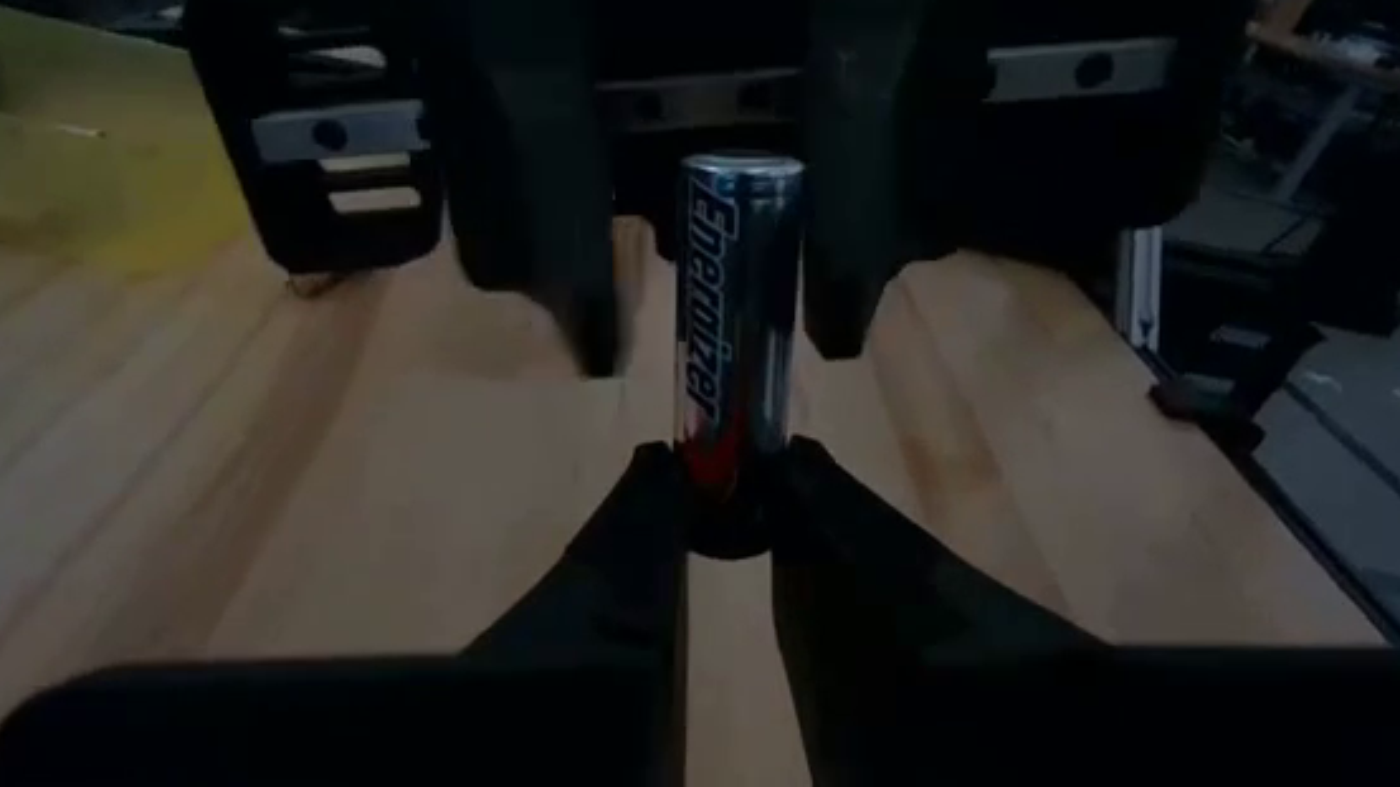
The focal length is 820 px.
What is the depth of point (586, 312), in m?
0.094
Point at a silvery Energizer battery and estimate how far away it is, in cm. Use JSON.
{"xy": [740, 221], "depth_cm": 9.2}
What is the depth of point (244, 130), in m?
0.157
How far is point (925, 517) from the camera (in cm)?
35.1
